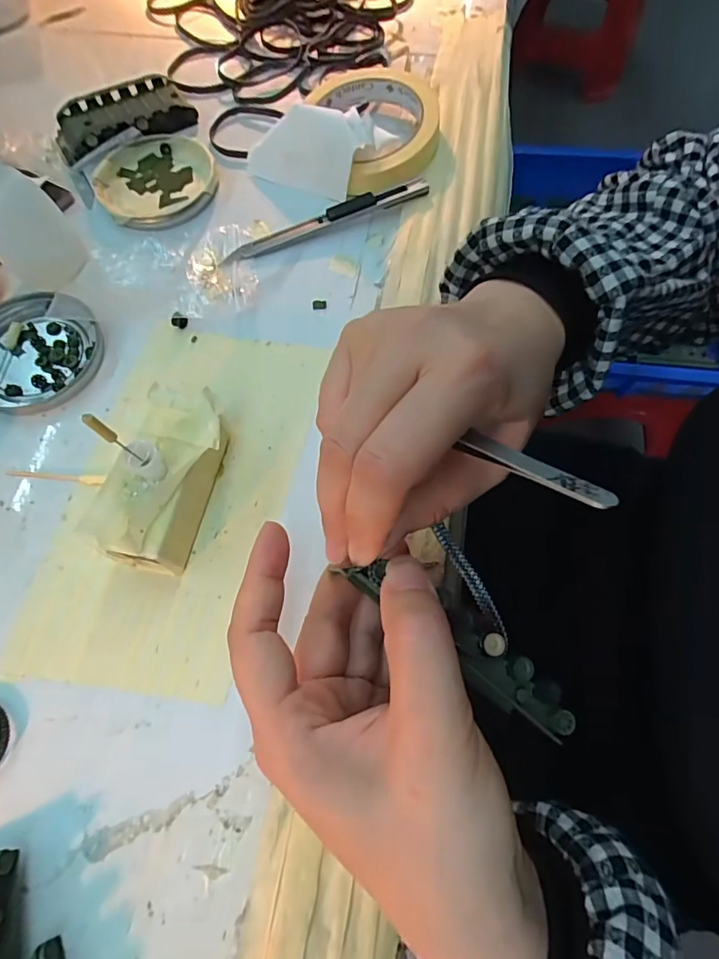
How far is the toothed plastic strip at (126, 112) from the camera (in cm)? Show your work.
Edge pixels: (56, 139), (184, 97)
Actual span parallel to the image plane: about 9.8 cm
Span in pixels = sqrt((184 - 56)^2 + (139 - 97)^2) = 135 px
Focal length: about 480 px
Distance from the camera = focal length * actual span / span in pixels = 480 * 9.8 / 135 = 34.8 cm
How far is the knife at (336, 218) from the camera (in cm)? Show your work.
Edge pixels: (219, 264), (428, 184)
Actual span parallel to the image plane: about 14.4 cm
Span in pixels = sqrt((428 - 219)^2 + (264 - 184)^2) = 224 px
Distance from the camera = focal length * actual span / span in pixels = 480 * 14.4 / 224 = 30.9 cm
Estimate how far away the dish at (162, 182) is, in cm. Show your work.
Edge pixels: (91, 181), (218, 181)
Actual span parallel to the image plane: about 8.7 cm
Span in pixels = 218 - 91 = 127 px
Distance from the camera = focal length * actual span / span in pixels = 480 * 8.7 / 127 = 32.9 cm
